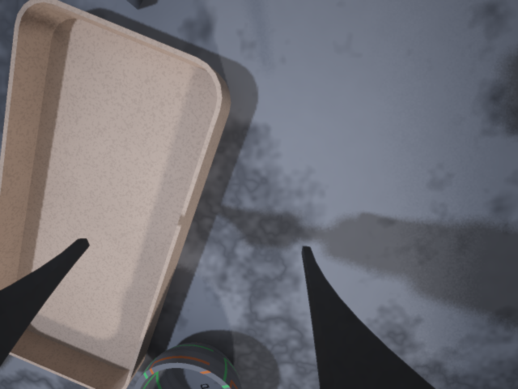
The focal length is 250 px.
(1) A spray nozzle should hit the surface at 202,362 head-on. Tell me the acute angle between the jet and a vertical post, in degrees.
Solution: 86
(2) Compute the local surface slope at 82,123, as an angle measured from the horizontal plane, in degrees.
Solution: 0
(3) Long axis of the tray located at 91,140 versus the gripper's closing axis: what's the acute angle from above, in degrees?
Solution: 70
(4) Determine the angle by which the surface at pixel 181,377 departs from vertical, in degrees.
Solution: 89
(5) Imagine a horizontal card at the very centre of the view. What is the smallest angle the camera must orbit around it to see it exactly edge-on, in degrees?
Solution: 75
